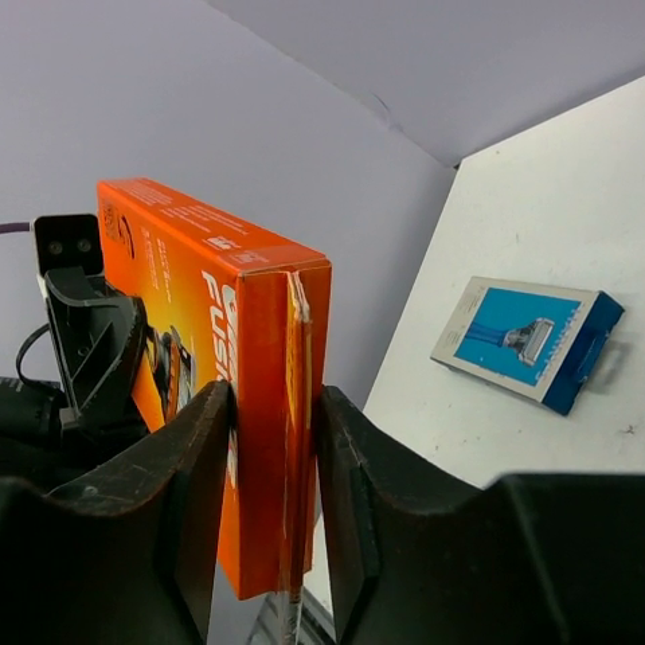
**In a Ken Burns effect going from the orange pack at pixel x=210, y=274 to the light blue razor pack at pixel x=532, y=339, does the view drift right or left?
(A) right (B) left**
A

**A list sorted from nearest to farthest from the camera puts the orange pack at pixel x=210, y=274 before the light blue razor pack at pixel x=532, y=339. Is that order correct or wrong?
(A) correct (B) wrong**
A

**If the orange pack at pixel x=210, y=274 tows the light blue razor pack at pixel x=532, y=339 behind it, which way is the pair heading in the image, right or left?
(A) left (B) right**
A

